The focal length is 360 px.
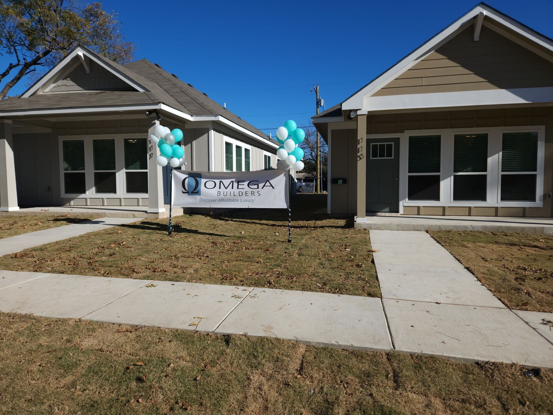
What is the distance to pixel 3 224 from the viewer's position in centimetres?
949

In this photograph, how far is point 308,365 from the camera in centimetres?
283

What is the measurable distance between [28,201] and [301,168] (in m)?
10.8

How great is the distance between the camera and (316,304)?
161 inches

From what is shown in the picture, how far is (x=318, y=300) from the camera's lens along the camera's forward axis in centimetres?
423

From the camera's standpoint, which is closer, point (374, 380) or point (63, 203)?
point (374, 380)

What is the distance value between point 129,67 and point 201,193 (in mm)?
10326

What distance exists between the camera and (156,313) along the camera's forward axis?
3820 millimetres

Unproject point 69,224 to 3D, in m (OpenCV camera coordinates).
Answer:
(-5.44, 0.46, 9.45)

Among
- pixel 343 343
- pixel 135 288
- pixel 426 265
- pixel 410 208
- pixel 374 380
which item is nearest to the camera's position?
pixel 374 380

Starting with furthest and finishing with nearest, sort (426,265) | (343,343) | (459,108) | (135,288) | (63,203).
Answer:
(63,203) → (459,108) → (426,265) → (135,288) → (343,343)

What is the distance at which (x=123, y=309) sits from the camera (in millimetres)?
3943

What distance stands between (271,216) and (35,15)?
2119 cm

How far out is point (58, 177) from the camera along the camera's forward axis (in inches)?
491

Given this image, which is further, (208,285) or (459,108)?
(459,108)

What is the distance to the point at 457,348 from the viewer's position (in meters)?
3.04

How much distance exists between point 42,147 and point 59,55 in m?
15.4

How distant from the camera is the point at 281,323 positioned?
3.55 m

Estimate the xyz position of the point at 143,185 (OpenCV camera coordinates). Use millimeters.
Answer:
(-4393, -717, 11898)

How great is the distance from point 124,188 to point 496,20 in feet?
36.9

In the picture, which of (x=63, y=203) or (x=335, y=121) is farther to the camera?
(x=63, y=203)

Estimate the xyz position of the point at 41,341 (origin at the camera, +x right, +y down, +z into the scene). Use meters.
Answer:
(-2.10, 1.20, 3.20)

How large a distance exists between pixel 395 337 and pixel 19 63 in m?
29.4
